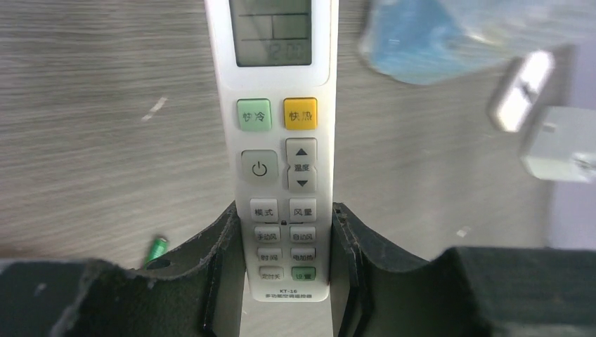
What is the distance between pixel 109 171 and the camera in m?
0.22

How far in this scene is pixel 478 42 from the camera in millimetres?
232

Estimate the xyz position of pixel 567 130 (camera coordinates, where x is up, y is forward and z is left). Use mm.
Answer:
(60, 471, -423)

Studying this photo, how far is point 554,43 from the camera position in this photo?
0.23 m

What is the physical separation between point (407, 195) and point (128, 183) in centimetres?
30.3

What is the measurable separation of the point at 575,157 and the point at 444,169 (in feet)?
0.75

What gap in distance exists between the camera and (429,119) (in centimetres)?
37.1

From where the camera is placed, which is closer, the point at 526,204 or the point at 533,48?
the point at 533,48

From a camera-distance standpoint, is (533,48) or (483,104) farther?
(483,104)

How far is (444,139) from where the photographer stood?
1.290ft

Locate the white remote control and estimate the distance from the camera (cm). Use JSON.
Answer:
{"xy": [284, 126], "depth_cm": 9.5}

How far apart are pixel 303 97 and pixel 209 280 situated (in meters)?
0.06

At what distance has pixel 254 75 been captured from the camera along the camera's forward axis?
88 mm

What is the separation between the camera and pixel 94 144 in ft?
0.68

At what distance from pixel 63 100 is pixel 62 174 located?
50mm

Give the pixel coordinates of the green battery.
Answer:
[156,249]

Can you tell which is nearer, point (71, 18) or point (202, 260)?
point (202, 260)

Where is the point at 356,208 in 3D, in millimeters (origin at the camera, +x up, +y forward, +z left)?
(-44, 339, -65)

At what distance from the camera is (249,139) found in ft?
0.32
